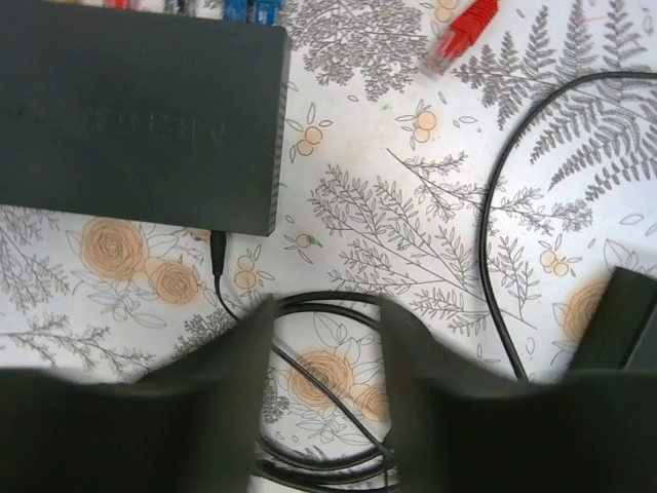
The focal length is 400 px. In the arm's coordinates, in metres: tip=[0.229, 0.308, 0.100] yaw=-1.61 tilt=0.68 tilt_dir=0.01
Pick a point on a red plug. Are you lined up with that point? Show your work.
Red plug: pixel (468, 26)
Spot straight below the gripper: (333, 255)
Error right in the image ≈ 0.065 m
Error up in the image ≈ 0.117 m
Image right, in the arm's axes = (cos(yaw), sin(yaw)) = (cos(-1.61), sin(-1.61)) = (-0.039, -0.999)
Image up, in the arm's axes = (-sin(yaw), cos(yaw)) = (0.999, -0.039)
Move = error right · image right + error up · image up = 0.065 · (-0.039, -0.999) + 0.117 · (0.999, -0.039) = (0.114, -0.069) m
Target = tip + move = (0.229, 0.308) + (0.114, -0.069) = (0.343, 0.239) m
Distance to move = √(0.114² + (-0.069)²) = 0.133 m
Lined up (within 0.02 m)? 0.133 ≥ 0.02, so no
